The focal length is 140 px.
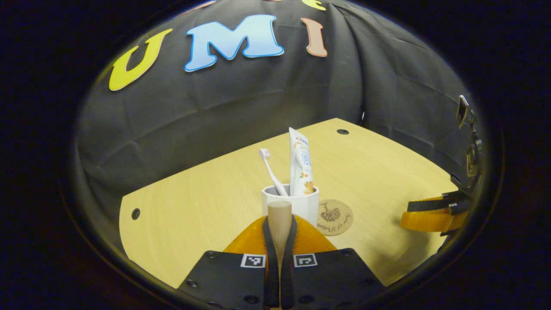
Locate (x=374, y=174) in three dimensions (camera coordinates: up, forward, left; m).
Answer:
(-0.056, 0.341, -0.303)

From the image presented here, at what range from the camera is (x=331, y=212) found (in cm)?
25.9

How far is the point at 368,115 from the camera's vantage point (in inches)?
29.95

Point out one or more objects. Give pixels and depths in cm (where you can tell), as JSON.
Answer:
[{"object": "white cup", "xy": [297, 206], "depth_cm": 15.0}, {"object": "pink toothbrush", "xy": [270, 170]}, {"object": "white toothpaste tube", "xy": [300, 166]}]

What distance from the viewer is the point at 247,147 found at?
527 millimetres

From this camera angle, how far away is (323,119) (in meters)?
0.749

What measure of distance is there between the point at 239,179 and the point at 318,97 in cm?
62.4

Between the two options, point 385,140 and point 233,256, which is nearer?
point 233,256

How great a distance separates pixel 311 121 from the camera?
71.6 cm

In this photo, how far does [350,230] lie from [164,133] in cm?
68.6

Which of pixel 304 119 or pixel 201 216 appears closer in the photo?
pixel 201 216

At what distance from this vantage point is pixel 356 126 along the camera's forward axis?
626 millimetres

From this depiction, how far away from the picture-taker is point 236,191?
337mm

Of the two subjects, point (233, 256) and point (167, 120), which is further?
point (167, 120)

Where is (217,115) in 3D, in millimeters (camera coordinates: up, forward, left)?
(191, 488, 229)

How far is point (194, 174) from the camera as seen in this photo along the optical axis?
15.84 inches

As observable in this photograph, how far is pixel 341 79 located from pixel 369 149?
52.8 cm

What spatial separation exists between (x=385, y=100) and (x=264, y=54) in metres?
0.765
